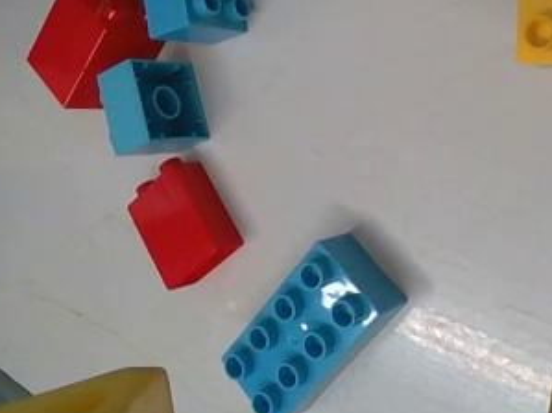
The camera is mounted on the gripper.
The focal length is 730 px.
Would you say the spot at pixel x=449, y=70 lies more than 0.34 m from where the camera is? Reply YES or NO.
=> NO
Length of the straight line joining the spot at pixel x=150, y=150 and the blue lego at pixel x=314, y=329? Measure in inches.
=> 3.6 in
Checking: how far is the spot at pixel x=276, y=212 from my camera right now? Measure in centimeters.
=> 26.9 cm
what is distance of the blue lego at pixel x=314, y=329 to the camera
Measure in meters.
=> 0.240 m
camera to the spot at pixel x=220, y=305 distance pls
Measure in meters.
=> 0.290 m
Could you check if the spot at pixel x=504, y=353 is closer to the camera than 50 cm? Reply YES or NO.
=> YES
